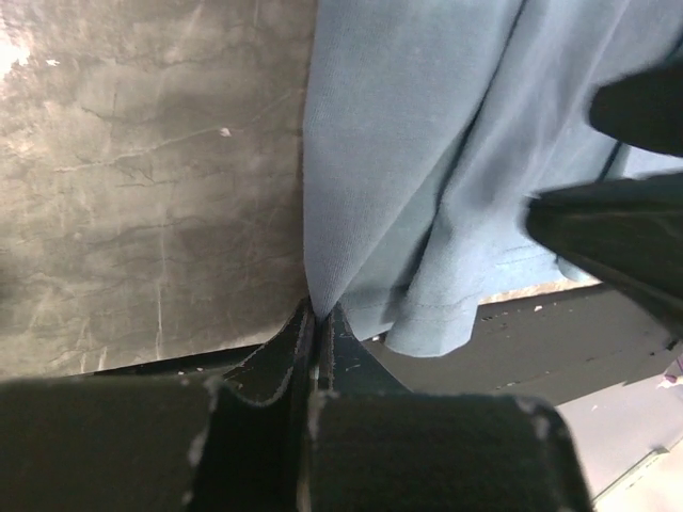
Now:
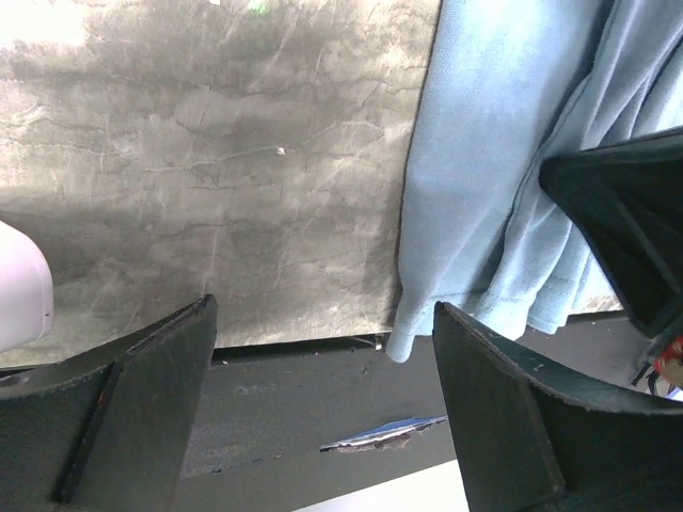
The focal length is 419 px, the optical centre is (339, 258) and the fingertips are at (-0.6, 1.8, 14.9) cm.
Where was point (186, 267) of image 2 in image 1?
[133, 275]
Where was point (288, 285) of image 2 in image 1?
[260, 283]
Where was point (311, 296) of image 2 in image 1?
[288, 292]
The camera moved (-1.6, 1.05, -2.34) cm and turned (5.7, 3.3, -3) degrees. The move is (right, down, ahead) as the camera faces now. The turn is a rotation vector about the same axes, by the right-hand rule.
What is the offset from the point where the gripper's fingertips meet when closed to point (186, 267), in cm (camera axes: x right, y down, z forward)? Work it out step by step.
In image 1: (133, 275)
Lens distortion: small
With the camera's turn undone = (133, 275) rotated by (-5.7, -3.3, 3) degrees = (99, 306)
Shift in x = 99 - 186 = -87 px
Pixels from centre = 99 - 339 = -240 px
Depth = (focal length × move right - pixels from centre × move ahead) / shift = (419 × (-1.6) - (-240) × (-2.34)) / (-87) = (-670.4 - 561.6) / (-87) = -1232 / (-87) = 14.2 cm
Right of the camera = (x - centre x) × depth / focal length = (186 - 339) × 14.2 / 419 = -5.2 cm
Down from the camera = (y - centre y) × depth / focal length = (267 - 258) × 14.2 / 419 = 0.3 cm
Offset = (right, down, depth) - fingertips = (-5.2, 0.3, 14.2) - (-0.6, 1.8, 14.9) = (-4.6, -1.5, -0.7) cm
If I closed now, would that point be between the fingertips? maybe
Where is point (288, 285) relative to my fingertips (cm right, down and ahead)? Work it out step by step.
In image 1: (260, 283)
Lens distortion: small
With the camera's turn undone = (260, 283) rotated by (-5.7, -3.3, 3) degrees = (231, 321)
Shift in x = 231 - 288 = -57 px
Pixels from centre = 231 - 339 = -108 px
Depth = (focal length × move right - pixels from centre × move ahead) / shift = (419 × (-1.6) - (-108) × (-2.34)) / (-57) = (-670.4 - 252.72) / (-57) = -923.12 / (-57) = 16.2 cm
Right of the camera = (x - centre x) × depth / focal length = (288 - 339) × 16.2 / 419 = -2.0 cm
Down from the camera = (y - centre y) × depth / focal length = (285 - 258) × 16.2 / 419 = 1.0 cm
Offset = (right, down, depth) - fingertips = (-2.0, 1.0, 16.2) - (-0.6, 1.8, 14.9) = (-1.4, -0.8, 1.3) cm
If I closed now, would that point be between the fingertips? maybe
